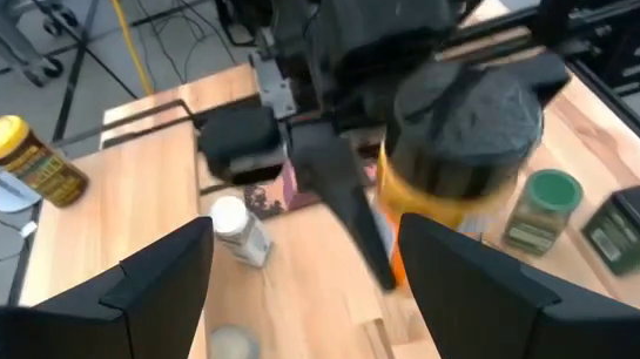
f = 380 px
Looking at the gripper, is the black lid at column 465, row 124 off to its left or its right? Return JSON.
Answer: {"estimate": "right"}
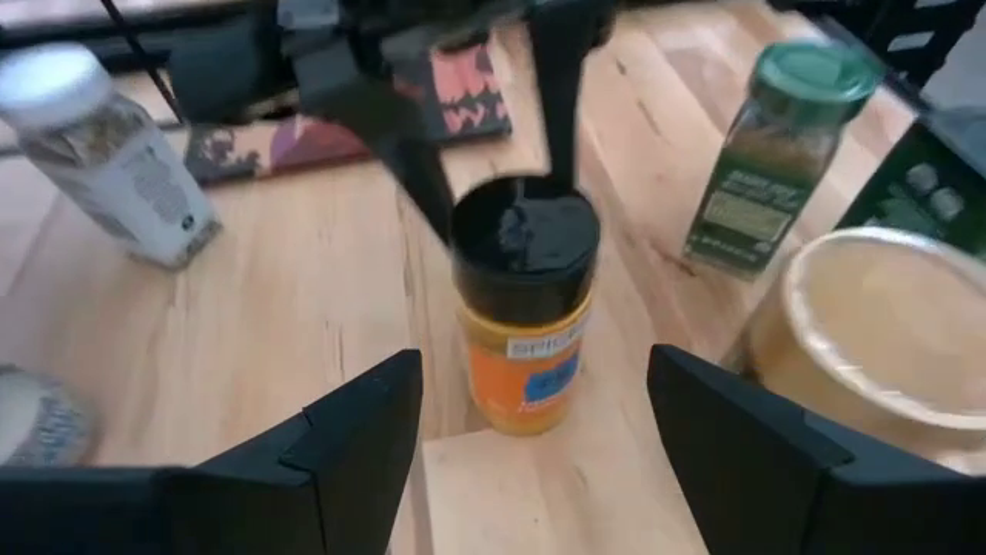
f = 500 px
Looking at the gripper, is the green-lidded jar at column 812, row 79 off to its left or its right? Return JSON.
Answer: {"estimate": "right"}
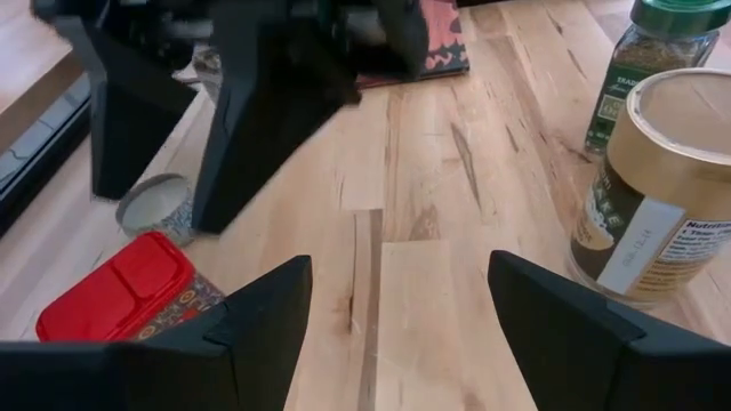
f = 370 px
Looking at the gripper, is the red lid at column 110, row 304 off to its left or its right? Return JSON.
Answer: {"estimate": "left"}
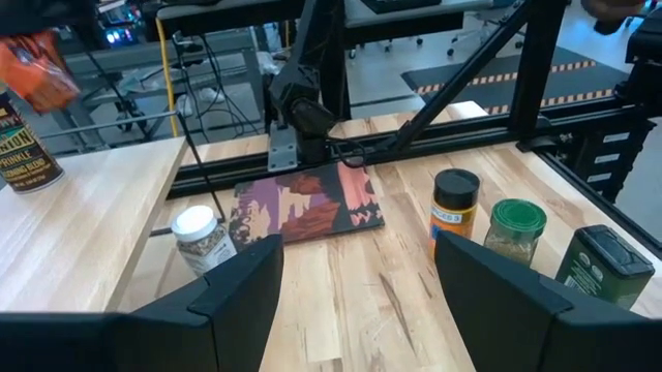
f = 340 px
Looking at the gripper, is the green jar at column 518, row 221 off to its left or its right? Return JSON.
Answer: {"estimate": "right"}
